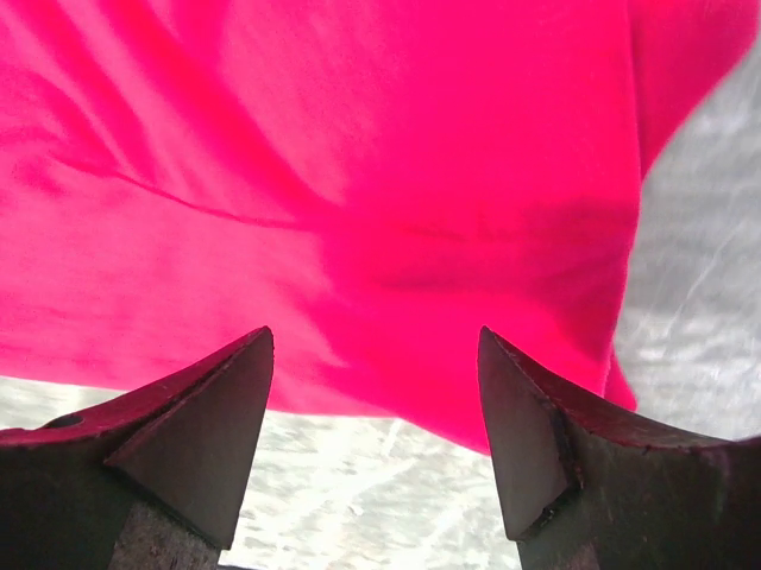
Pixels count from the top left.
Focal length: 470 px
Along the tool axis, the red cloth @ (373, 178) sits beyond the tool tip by 5.1 centimeters.
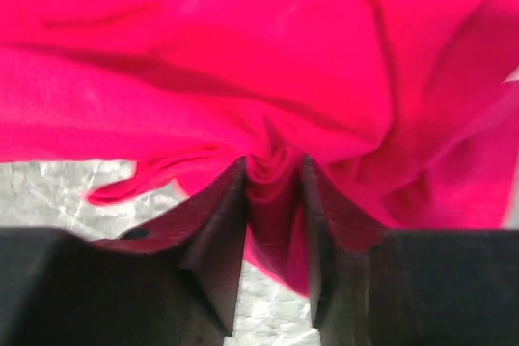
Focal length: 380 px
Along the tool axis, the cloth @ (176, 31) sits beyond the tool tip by 6.8 centimeters.
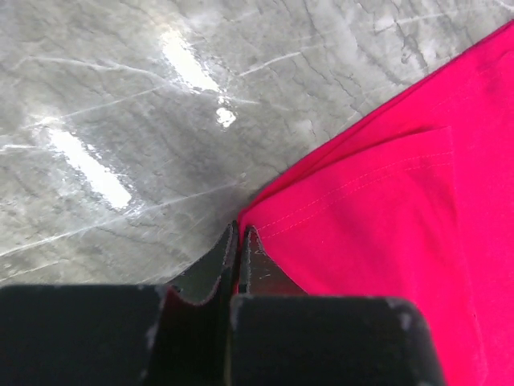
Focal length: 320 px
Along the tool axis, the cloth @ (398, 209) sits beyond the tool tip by 2.5 centimeters.
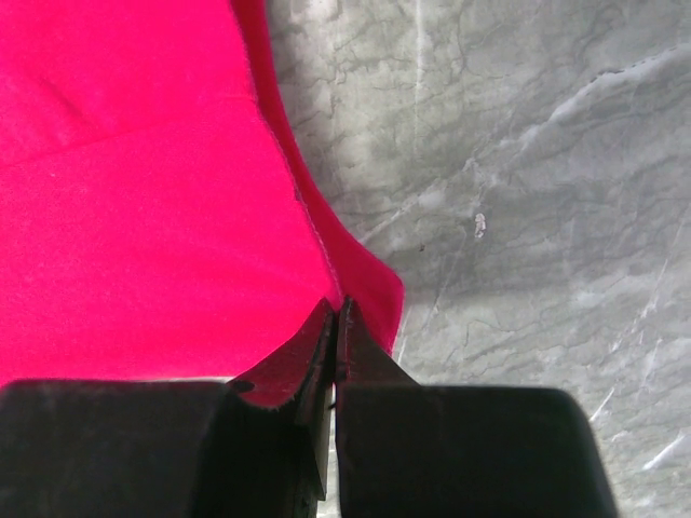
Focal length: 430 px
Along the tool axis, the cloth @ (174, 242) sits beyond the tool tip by 1.9 centimeters.
